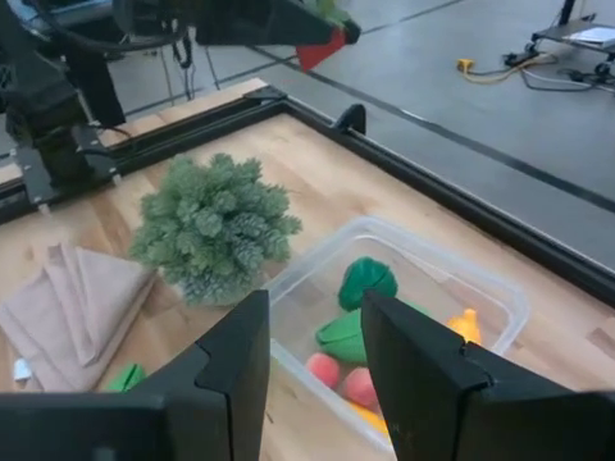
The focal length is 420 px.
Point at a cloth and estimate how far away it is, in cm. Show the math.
Location: (65, 318)
Edge pixels: (32, 369), (99, 253)
Apparent span = sqrt((99 - 32)^2 + (369 - 253)^2) = 134 px
Real span: about 14.3 cm
Distance from the camera = focal length * real span / apparent span = 420 * 14.3 / 134 = 44.8 cm
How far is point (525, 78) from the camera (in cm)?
273.1
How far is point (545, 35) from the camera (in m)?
2.943
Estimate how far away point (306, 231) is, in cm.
50.0
